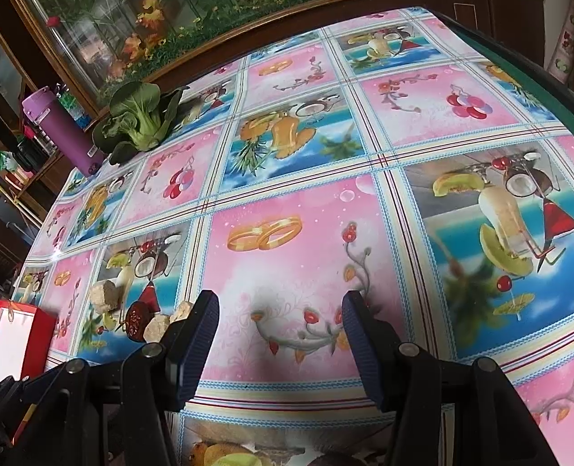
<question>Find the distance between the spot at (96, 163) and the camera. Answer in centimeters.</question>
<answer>42.9 cm</answer>
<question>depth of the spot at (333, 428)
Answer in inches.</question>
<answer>4.0 in</answer>
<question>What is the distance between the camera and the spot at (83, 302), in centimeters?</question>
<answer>22.0 cm</answer>
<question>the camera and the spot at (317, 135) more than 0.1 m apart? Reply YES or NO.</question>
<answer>YES</answer>
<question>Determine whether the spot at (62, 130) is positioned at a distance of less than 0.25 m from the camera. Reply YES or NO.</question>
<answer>NO</answer>
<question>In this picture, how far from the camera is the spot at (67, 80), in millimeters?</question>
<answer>911 mm</answer>
